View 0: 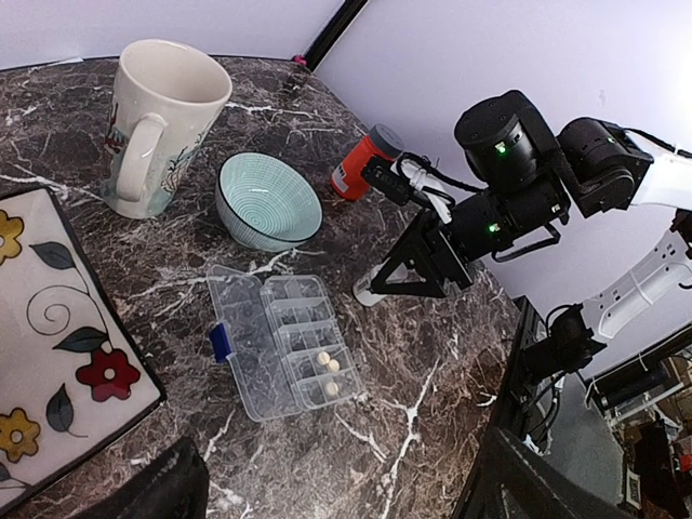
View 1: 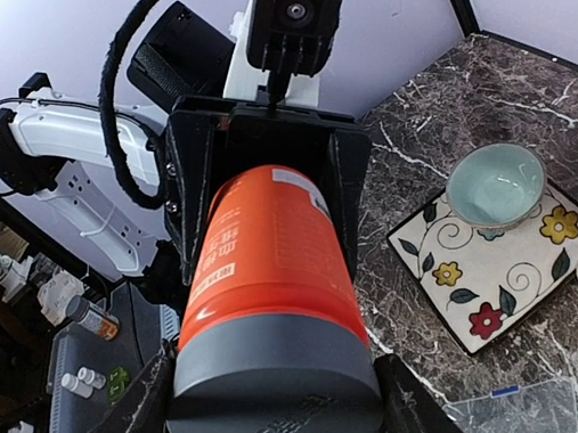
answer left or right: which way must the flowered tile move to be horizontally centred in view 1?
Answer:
Left.
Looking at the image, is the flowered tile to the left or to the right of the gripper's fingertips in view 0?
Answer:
Left.
